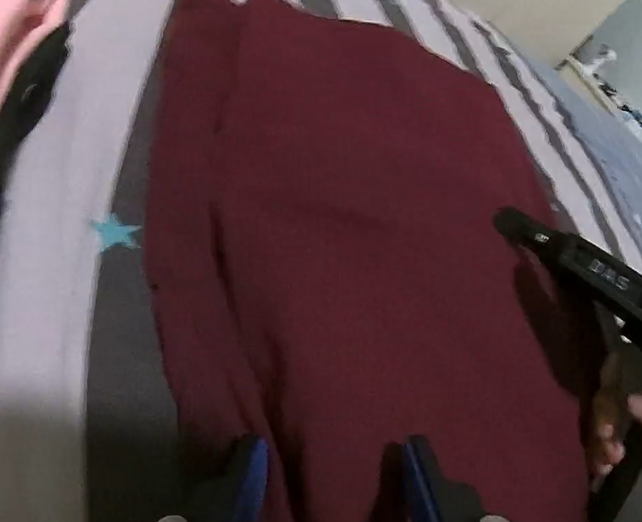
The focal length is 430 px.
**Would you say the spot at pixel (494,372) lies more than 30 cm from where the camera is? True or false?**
false

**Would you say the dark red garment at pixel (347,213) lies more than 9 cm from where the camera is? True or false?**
true

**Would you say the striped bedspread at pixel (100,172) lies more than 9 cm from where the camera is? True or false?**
true

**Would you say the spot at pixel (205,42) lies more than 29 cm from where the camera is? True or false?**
false

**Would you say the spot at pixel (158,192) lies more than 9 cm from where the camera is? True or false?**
true

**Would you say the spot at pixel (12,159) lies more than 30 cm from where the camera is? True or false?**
false

